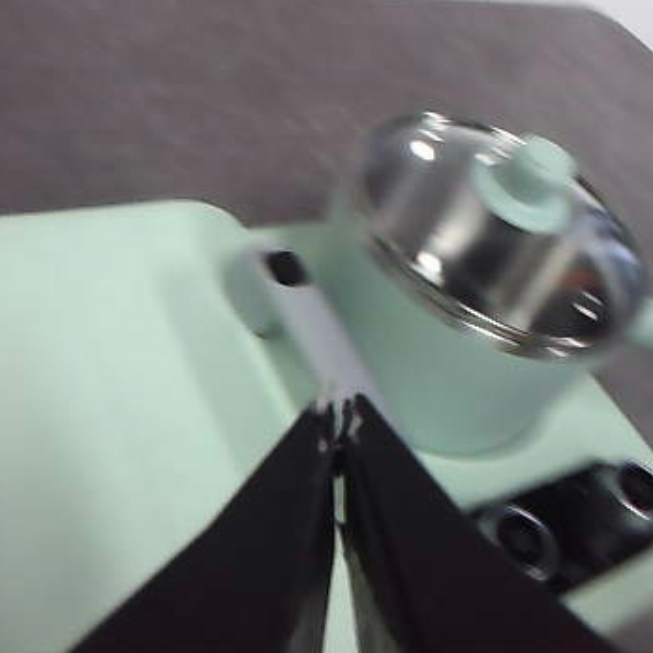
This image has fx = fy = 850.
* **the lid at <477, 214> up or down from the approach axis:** Down.
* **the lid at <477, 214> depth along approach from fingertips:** 26 cm.
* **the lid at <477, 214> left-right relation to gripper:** Right.
